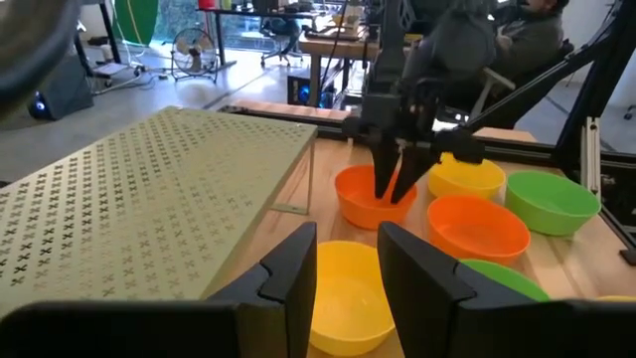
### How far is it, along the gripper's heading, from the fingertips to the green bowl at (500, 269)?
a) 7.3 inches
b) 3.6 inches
a

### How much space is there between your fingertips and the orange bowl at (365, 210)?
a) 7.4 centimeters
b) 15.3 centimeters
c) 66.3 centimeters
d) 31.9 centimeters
d

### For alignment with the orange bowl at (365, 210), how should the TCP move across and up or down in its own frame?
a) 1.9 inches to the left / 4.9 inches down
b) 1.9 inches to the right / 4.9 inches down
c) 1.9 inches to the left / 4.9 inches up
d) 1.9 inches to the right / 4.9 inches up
b

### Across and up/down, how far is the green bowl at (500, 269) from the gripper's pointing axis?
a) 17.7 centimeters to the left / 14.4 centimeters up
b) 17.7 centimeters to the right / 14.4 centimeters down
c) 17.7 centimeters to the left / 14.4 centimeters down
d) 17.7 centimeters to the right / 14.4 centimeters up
b

